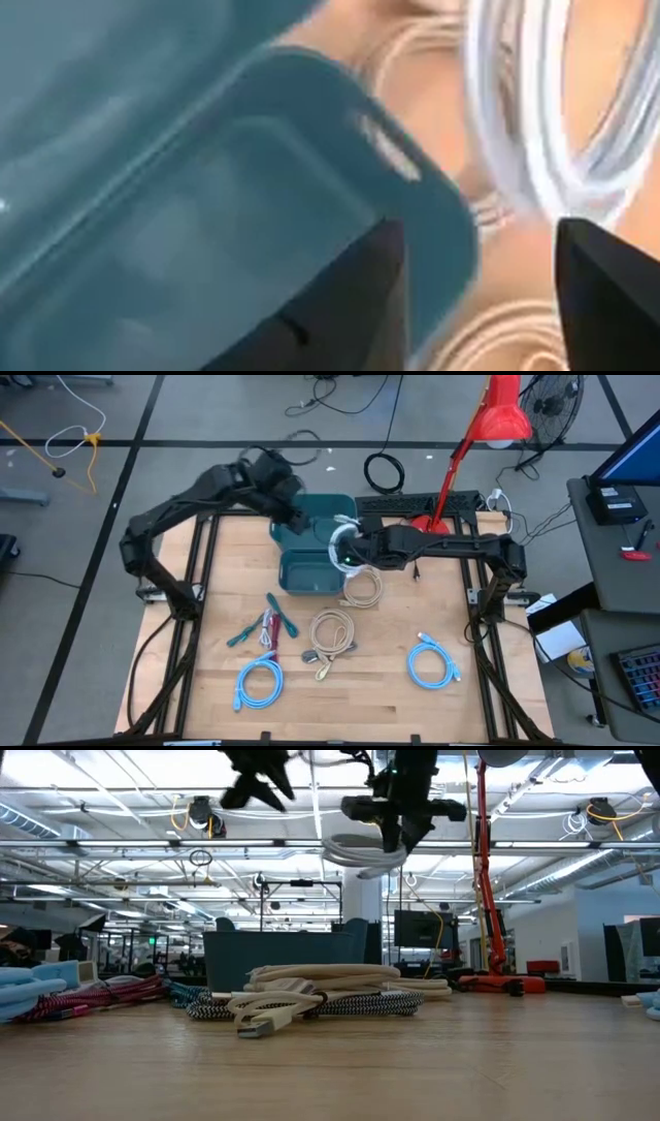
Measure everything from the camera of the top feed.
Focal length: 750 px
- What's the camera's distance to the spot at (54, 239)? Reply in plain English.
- It's 0.299 metres away.
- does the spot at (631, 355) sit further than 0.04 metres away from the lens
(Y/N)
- Y.
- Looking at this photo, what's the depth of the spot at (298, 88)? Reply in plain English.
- Estimated at 0.360 metres.
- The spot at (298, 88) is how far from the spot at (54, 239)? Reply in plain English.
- It's about 0.127 metres.
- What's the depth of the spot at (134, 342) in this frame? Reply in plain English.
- Depth: 0.374 metres.
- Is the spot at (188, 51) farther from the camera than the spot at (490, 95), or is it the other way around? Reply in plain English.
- The spot at (188, 51), it's more distant.
